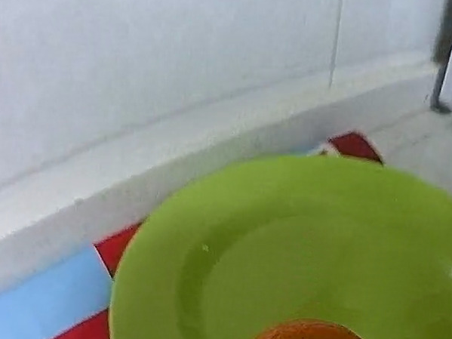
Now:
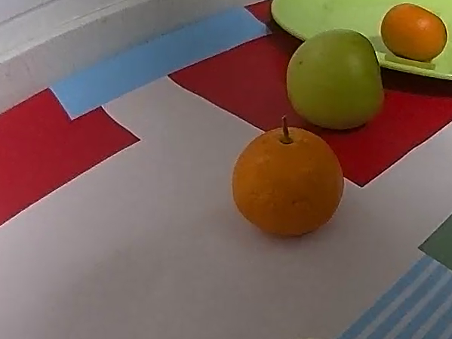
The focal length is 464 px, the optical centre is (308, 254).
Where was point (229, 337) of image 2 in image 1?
out of view
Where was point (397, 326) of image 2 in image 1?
out of view
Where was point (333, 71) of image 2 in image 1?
out of view
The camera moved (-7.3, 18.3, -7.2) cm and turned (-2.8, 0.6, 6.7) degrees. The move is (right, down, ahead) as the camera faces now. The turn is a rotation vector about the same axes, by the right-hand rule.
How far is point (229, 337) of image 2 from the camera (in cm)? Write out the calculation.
Same point in image 1: out of view, so can't triangulate
Depth by eye ≈ 14.7 cm
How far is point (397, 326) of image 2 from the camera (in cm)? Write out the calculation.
Same point in image 1: out of view, so can't triangulate
Depth by eye ≈ 15.0 cm
